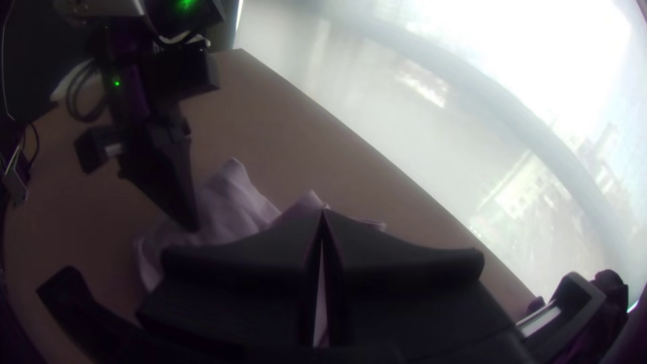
Of the spot at 453,230 and the spot at 253,115, the one sitting further away is the spot at 253,115.
Of the spot at 330,77 and the spot at 236,275, the one sitting further away is the spot at 330,77.
Of the spot at 303,57 and the spot at 382,89, the one sitting further away is the spot at 303,57.
Measured from the camera, the spot at 430,168 is 475 millimetres away.
